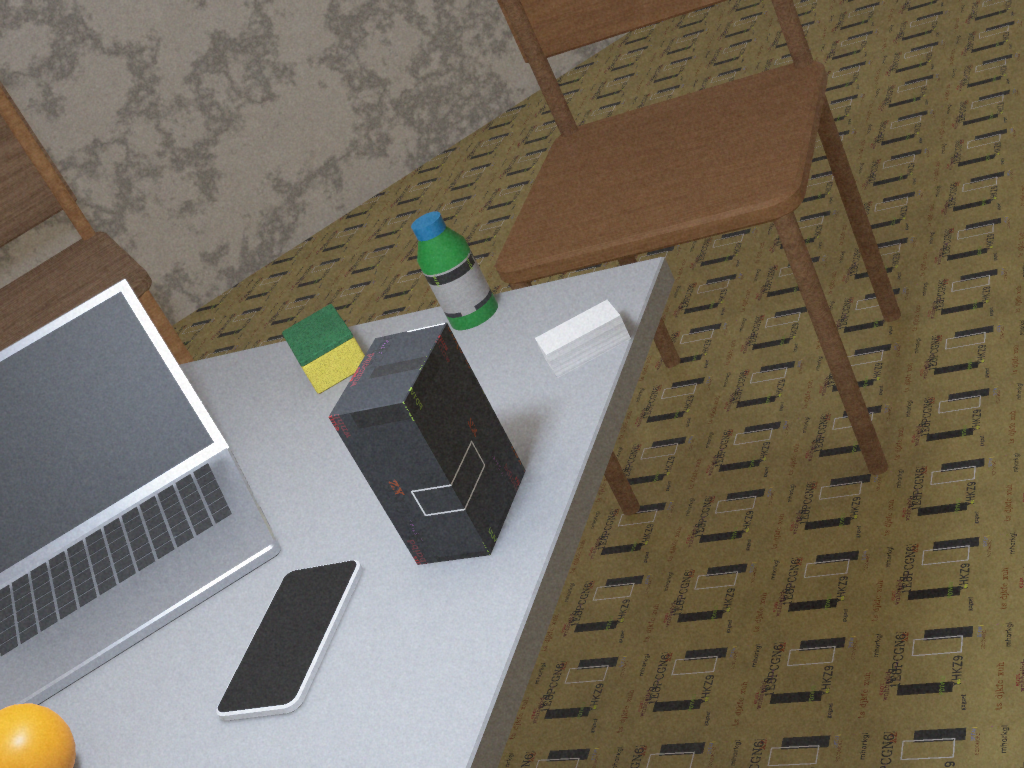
<question>Report the depth value at the spot at pixel (314, 602). [feet] Just the number.</question>
<answer>3.7</answer>
<question>Report the depth value at the laptop located at (108, 497). [feet] Just the number.</question>
<answer>4.5</answer>
<question>From where the camera stands, is the bottle located at (453, 273) or the spot at pixel (574, 501) closer?</question>
<answer>spot at pixel (574, 501)</answer>
<question>Checking: how far is the box located at (429, 444) from the spot at pixel (547, 591), in feet? Just the number.</question>
<answer>0.4</answer>
<question>farther from camera: the box located at (429, 444) than the block located at (583, 338)?</question>
<answer>no</answer>
<question>Pick the farther one: the spot at pixel (458, 634) or the spot at pixel (95, 498).</question>
<answer>spot at pixel (95, 498)</answer>
<question>How far from the bottle located at (453, 273) is the laptop located at (108, 497), in feet? Just the number.</question>
<answer>1.3</answer>
<question>Estimate how far the spot at pixel (14, 474) lies from the block located at (583, 338) in the physical scene. [feet] Just the number.</question>
<answer>1.8</answer>
